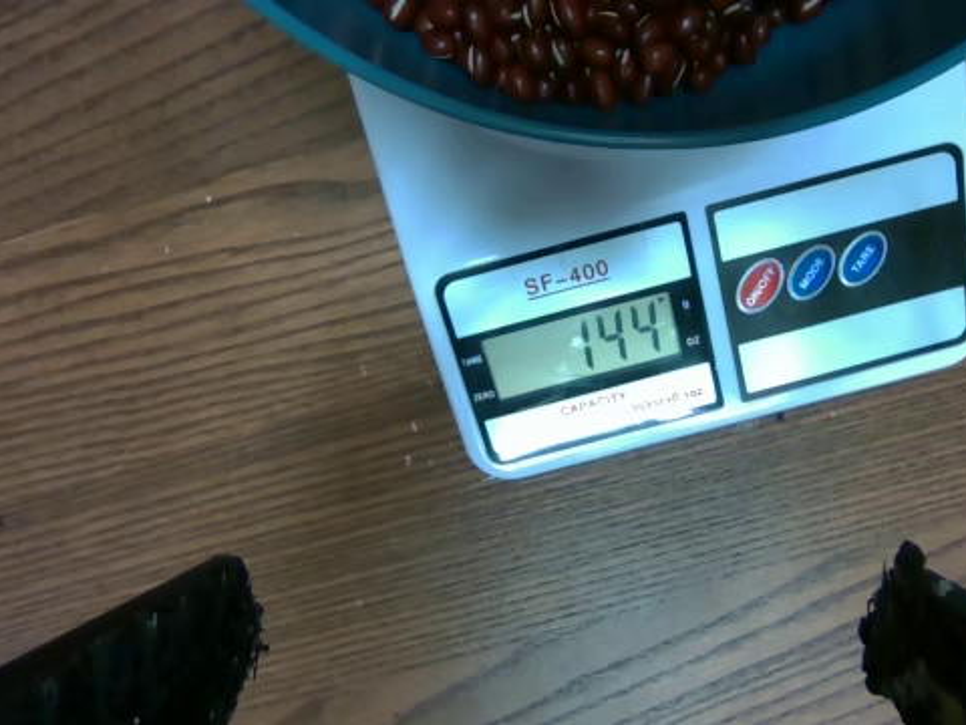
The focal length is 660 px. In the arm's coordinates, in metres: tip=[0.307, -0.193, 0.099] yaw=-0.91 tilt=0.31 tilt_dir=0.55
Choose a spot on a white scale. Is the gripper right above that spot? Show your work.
White scale: pixel (667, 293)
Spot straight below the gripper: (563, 434)
Error right in the image ≈ 0.027 m
Error up in the image ≈ 0.040 m
Image right, in the arm's axes = (cos(yaw), sin(yaw)) = (cos(-0.91), sin(-0.91)) = (0.614, -0.790)
Image up, in the arm's axes = (-sin(yaw), cos(yaw)) = (0.790, 0.614)
Move = error right × image right + error up × image up = 0.027 × (0.614, -0.790) + 0.040 × (0.790, 0.614) = (0.048, 0.003) m
Target = tip + move = (0.307, -0.193) + (0.048, 0.003) = (0.355, -0.190) m
Distance to move = √(0.048² + 0.003²) = 0.048 m
Lined up (within 0.02 m)? 0.048 ≥ 0.02, so no
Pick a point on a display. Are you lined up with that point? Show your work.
Display: pixel (608, 339)
Spot straight below the gripper: (563, 434)
Error right in the image ≈ 0.012 m
Error up in the image ≈ 0.027 m
Image right, in the arm's axes = (cos(yaw), sin(yaw)) = (cos(-0.91), sin(-0.91)) = (0.614, -0.790)
Image up, in the arm's axes = (-sin(yaw), cos(yaw)) = (0.790, 0.614)
Move = error right × image right + error up × image up = 0.012 × (0.614, -0.790) + 0.027 × (0.790, 0.614) = (0.029, 0.007) m
Target = tip + move = (0.307, -0.193) + (0.029, 0.007) = (0.336, -0.186) m
Distance to move = √(0.029² + 0.007²) = 0.030 m
Lined up (within 0.02 m)? 0.030 ≥ 0.02, so no
